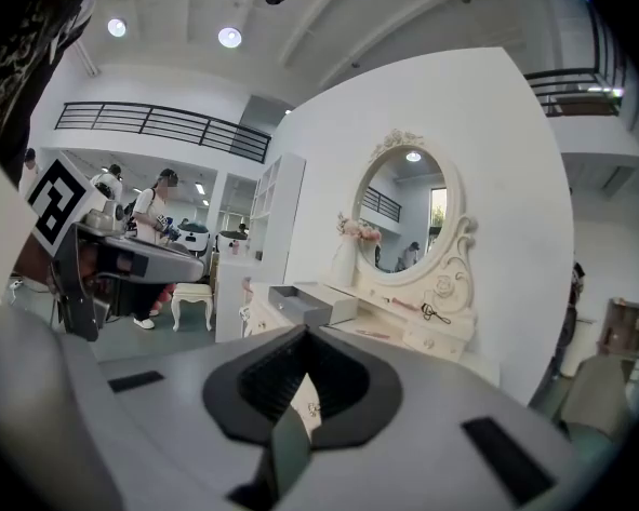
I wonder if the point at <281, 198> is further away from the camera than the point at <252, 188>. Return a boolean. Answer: False
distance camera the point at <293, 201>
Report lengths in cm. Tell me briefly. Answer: It's roughly 149 centimeters from the lens.
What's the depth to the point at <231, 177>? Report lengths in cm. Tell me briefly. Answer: Maybe 315 centimeters.
